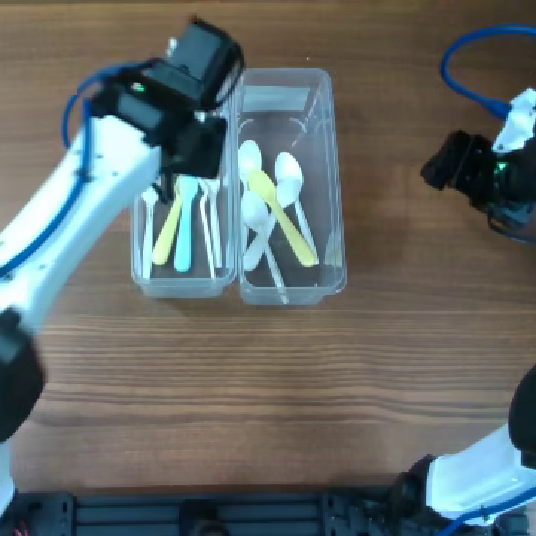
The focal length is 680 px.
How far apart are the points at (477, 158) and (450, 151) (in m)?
0.03
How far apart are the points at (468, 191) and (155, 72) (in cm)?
38.8
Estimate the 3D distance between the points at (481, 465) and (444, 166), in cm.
34.2
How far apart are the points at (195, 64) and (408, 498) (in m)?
0.49
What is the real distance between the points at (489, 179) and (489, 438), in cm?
29.3
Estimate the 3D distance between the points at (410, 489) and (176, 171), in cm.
41.3
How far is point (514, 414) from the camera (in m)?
0.51
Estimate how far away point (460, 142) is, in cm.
77.3
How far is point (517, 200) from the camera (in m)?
0.72
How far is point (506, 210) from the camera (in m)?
0.77
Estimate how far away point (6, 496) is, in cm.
67.7
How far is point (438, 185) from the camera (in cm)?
77.9
